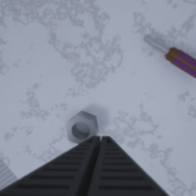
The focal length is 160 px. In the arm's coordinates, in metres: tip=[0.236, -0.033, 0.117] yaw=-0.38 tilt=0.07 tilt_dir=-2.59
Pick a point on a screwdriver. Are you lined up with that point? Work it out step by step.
Screwdriver: pixel (180, 59)
Spot straight below the gripper: (112, 102)
Error right in the image ≈ 0.081 m
Error up in the image ≈ 0.057 m
Image right, in the arm's axes = (cos(yaw), sin(yaw)) = (cos(-0.38), sin(-0.38)) = (0.929, -0.371)
Image up, in the arm's axes = (-sin(yaw), cos(yaw)) = (0.371, 0.929)
Move = error right * image right + error up * image up = 0.081 * (0.929, -0.371) + 0.057 * (0.371, 0.929) = (0.096, 0.023) m
Target = tip + move = (0.236, -0.033) + (0.096, 0.023) = (0.332, -0.010) m
Distance to move = sqrt(0.096^2 + 0.023^2) = 0.099 m
Lined up (within 0.02 m)? 0.099 >= 0.02, so no
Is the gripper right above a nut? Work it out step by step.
Nut: pixel (77, 134)
Spot straight below the gripper: (112, 102)
Error right in the image ≈ -0.047 m
Error up in the image ≈ -0.044 m
Image right, in the arm's axes = (cos(yaw), sin(yaw)) = (cos(-0.38), sin(-0.38)) = (0.929, -0.371)
Image up, in the arm's axes = (-sin(yaw), cos(yaw)) = (0.371, 0.929)
Move = error right * image right + error up * image up = -0.047 * (0.929, -0.371) + (-0.044) * (0.371, 0.929) = (-0.060, -0.023) m
Target = tip + move = (0.236, -0.033) + (-0.060, -0.023) = (0.176, -0.056) m
Distance to move = sqrt((-0.060)^2 + (-0.023)^2) = 0.064 m
Lined up (within 0.02 m)? 0.064 >= 0.02, so no
